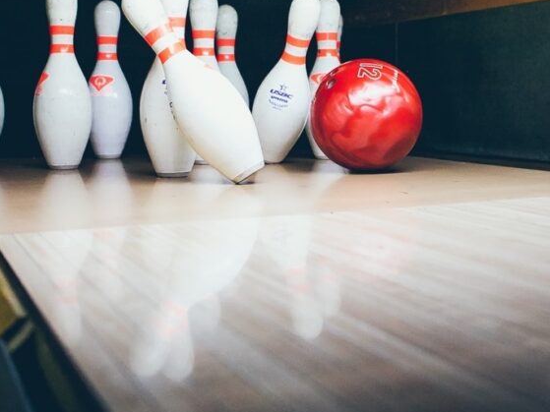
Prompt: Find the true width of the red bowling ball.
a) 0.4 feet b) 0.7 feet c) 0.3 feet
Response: b

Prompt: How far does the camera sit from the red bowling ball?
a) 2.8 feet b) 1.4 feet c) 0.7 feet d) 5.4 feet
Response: d

